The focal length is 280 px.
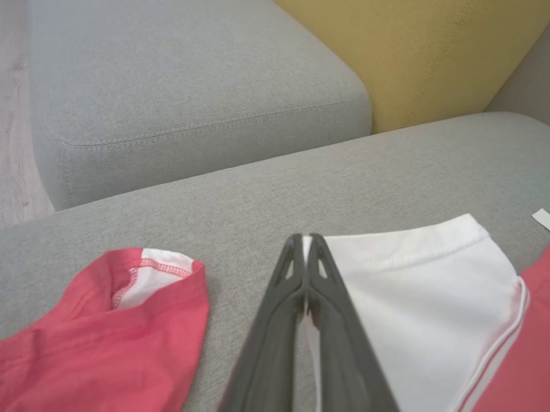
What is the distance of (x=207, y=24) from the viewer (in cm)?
52.8

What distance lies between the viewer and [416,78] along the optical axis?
507mm

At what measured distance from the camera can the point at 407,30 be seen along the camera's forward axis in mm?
482

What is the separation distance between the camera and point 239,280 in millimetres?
217

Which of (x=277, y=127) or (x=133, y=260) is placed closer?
(x=133, y=260)

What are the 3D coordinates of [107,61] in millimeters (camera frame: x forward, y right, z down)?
(431, -241, -210)

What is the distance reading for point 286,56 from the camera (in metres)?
0.52

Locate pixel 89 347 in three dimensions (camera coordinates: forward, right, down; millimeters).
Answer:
(164, -106, 81)

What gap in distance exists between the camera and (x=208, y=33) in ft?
1.67

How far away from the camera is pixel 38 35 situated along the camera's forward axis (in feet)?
1.66

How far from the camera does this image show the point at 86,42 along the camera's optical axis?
463mm

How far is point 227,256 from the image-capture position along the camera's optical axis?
0.23 m

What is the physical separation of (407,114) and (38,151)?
61.5 cm

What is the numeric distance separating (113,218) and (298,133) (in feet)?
1.02

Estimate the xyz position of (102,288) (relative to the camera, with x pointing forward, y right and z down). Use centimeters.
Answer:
(18.3, -10.8, 5.2)

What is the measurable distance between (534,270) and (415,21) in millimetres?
447

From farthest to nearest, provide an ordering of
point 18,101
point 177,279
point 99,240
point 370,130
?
1. point 18,101
2. point 370,130
3. point 99,240
4. point 177,279

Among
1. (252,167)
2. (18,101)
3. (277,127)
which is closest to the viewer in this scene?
(252,167)

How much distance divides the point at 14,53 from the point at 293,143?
125.2cm

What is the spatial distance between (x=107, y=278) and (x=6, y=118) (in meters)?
0.99

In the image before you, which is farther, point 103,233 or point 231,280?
point 103,233

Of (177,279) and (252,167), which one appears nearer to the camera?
(177,279)

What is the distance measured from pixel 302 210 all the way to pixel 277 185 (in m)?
0.05
